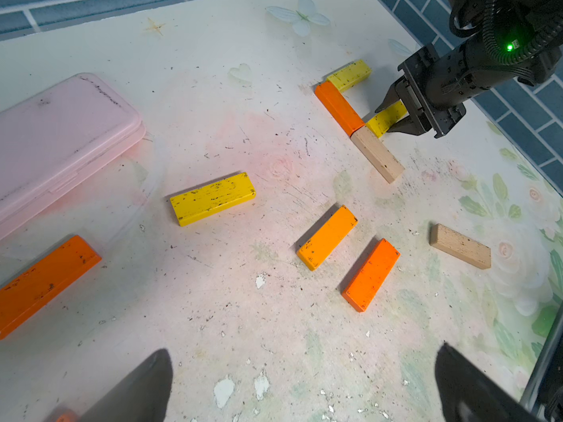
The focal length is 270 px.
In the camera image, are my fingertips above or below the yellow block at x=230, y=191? below
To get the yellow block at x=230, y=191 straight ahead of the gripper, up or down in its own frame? down
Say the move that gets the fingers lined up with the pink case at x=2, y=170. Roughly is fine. left by 27 centimetres / up by 0 centimetres
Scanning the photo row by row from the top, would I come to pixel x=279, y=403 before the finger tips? nope
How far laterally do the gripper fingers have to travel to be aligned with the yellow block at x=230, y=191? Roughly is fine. left by 8 centimetres
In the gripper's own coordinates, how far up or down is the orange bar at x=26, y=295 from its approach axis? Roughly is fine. down by 8 centimetres
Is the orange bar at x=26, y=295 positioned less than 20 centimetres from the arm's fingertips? nope
